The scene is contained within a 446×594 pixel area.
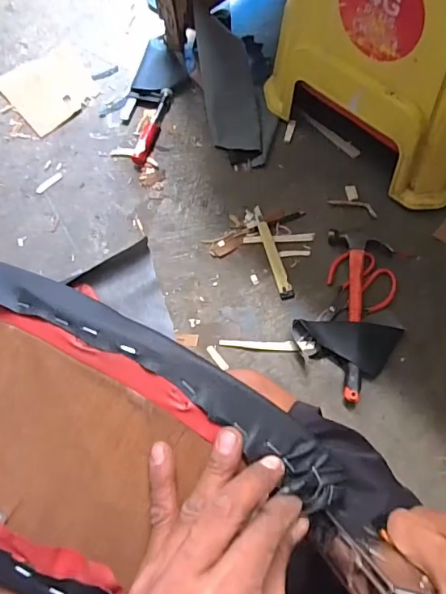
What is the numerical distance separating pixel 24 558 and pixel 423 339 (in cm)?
58.1

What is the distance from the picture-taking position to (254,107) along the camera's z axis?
820mm

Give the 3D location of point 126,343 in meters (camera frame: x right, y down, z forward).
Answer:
(-0.061, 0.030, 0.301)

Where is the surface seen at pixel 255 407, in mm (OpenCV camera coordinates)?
(21, 70, 296)

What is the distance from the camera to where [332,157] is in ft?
2.589

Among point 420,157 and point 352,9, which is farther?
point 420,157

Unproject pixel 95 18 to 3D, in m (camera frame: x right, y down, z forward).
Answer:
(-0.248, -0.544, 0.943)

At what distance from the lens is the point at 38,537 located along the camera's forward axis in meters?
0.290

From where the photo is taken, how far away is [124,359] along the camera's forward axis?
29.9cm

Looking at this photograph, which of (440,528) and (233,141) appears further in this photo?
(233,141)

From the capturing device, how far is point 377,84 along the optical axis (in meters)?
0.622

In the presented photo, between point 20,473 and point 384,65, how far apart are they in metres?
0.607

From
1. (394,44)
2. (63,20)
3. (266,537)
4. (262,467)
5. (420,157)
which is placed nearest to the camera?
(266,537)

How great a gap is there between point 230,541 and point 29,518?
0.132m

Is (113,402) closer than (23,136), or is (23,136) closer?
(113,402)

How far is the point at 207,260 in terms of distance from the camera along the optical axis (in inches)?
29.83

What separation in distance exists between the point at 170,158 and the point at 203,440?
0.633 m

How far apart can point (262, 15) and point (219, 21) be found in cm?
11.4

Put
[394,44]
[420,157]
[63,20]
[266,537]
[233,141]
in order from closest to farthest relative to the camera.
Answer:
1. [266,537]
2. [394,44]
3. [420,157]
4. [233,141]
5. [63,20]

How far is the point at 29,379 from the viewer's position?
0.311 meters

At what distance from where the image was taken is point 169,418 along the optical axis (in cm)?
29.4

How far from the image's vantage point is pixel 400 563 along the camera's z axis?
0.282 metres

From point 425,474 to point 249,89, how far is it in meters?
0.677
